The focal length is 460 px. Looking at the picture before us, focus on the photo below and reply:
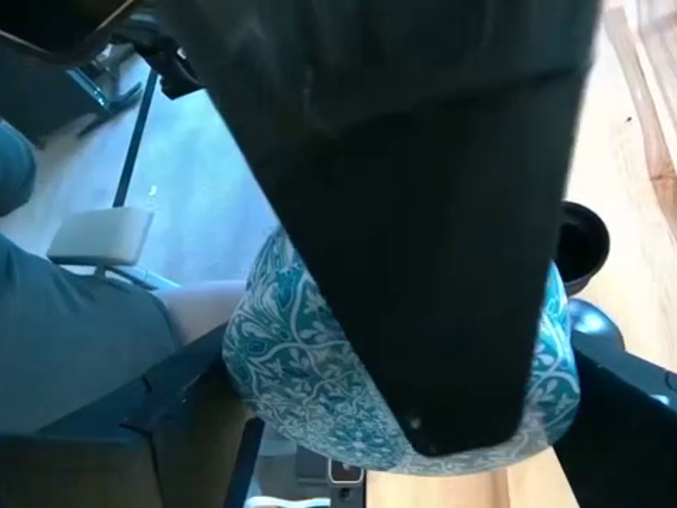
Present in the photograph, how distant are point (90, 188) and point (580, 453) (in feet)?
8.225

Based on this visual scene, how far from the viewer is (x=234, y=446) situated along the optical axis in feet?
0.295

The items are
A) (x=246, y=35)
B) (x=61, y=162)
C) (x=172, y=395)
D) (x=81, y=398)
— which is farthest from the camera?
(x=61, y=162)

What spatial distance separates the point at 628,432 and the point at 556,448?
0.073 ft

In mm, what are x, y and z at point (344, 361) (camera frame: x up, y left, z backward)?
(-18, -1, -78)

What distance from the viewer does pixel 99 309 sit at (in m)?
0.559

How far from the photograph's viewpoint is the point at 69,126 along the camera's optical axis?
259.0cm

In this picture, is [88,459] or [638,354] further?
[638,354]

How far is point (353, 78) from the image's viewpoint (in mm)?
40

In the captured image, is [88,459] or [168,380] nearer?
[88,459]

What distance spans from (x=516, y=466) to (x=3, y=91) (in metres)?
2.938

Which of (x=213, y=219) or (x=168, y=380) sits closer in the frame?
(x=168, y=380)

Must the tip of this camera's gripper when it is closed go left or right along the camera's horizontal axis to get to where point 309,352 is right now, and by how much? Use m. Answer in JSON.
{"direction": "left", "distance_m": 0.019}

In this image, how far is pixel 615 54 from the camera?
35.6 centimetres

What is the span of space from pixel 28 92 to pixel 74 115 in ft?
0.728

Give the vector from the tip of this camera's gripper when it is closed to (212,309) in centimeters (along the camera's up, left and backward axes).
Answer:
(-5.8, 18.6, -52.3)

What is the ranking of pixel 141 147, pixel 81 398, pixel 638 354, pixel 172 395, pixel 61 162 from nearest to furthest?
pixel 172 395 → pixel 638 354 → pixel 81 398 → pixel 141 147 → pixel 61 162

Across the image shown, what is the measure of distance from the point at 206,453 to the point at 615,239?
12.34 inches

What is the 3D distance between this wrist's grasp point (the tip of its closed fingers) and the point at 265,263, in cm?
3.9

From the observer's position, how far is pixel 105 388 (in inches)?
19.89

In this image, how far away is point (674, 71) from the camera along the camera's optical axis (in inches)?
12.95

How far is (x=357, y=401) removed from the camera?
8.2 cm

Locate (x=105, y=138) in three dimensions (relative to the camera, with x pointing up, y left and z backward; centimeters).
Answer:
(58.8, 119.1, -235.5)

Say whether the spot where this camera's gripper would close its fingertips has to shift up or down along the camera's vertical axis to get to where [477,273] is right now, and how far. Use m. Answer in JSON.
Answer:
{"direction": "up", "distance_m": 0.016}

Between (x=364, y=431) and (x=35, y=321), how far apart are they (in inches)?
20.43

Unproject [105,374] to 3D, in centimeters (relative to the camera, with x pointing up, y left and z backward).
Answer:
(-13.4, 25.9, -51.3)

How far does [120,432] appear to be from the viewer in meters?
0.057
